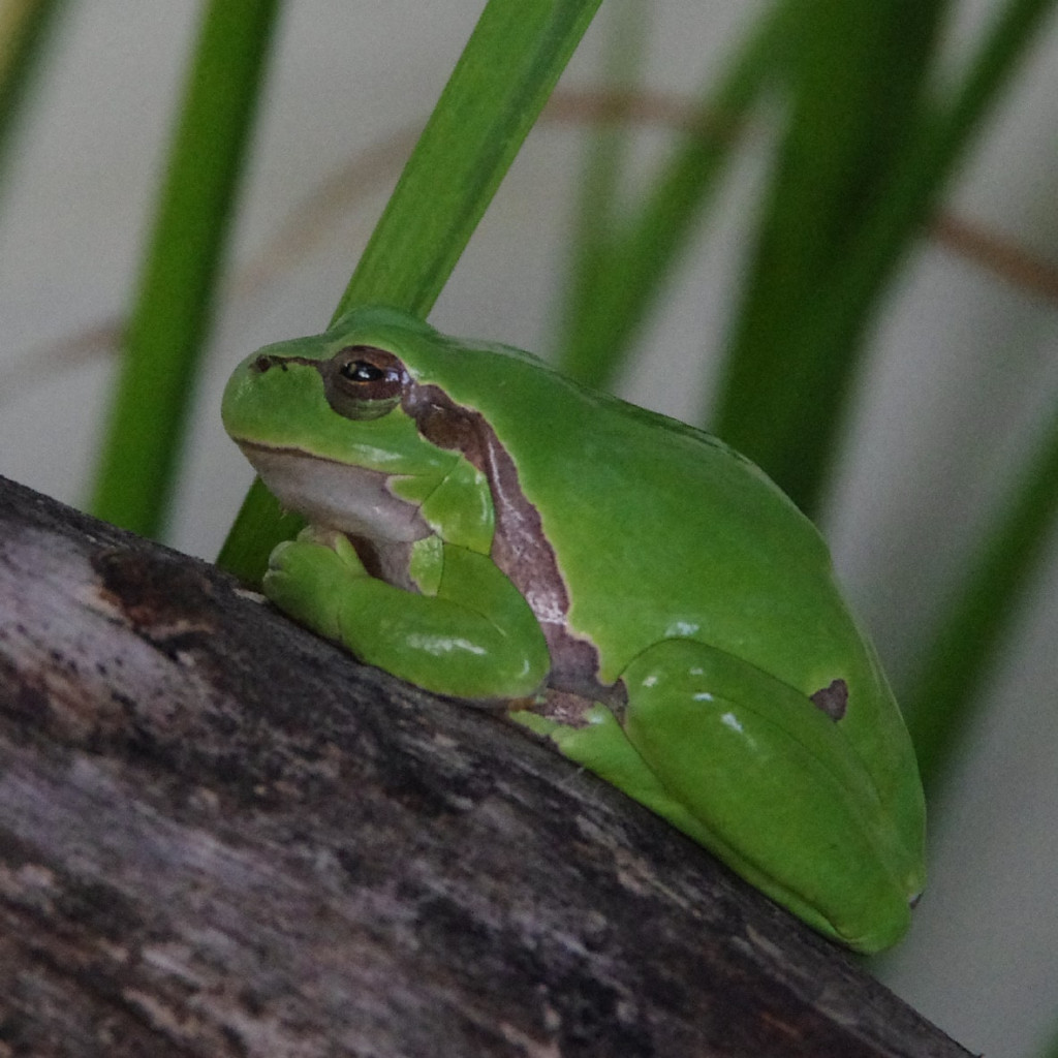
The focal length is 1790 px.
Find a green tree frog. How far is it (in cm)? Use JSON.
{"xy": [593, 598], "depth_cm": 8.9}
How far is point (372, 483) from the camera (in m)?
0.09
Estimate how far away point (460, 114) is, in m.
0.08
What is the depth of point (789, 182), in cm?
10.7
